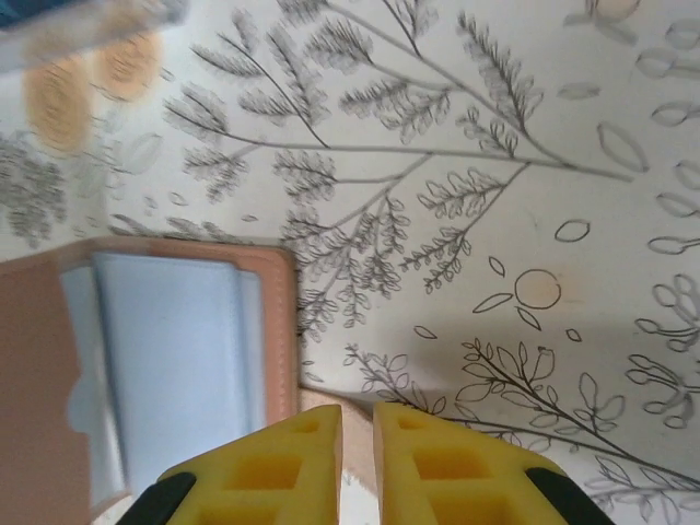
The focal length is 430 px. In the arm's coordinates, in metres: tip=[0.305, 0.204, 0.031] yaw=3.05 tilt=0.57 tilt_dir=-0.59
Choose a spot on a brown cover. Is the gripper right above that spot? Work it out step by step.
Brown cover: at (45, 478)
Spot straight below the gripper: (394, 387)
Error right in the image ≈ -0.100 m
Error up in the image ≈ -0.036 m
Image right, in the arm's axes = (cos(yaw), sin(yaw)) = (cos(3.05), sin(3.05)) = (-0.996, 0.091)
Image up, in the arm's axes = (-sin(yaw), cos(yaw)) = (-0.091, -0.996)
Move = error right × image right + error up × image up = -0.100 × (-0.996, 0.091) + (-0.036) × (-0.091, -0.996) = (0.103, 0.027) m
Goal = tip + move = (0.305, 0.204) + (0.103, 0.027) = (0.408, 0.231) m
Distance to move = √(0.103² + 0.027²) = 0.106 m
Lined up (within 0.02 m)? 0.106 ≥ 0.02, so no
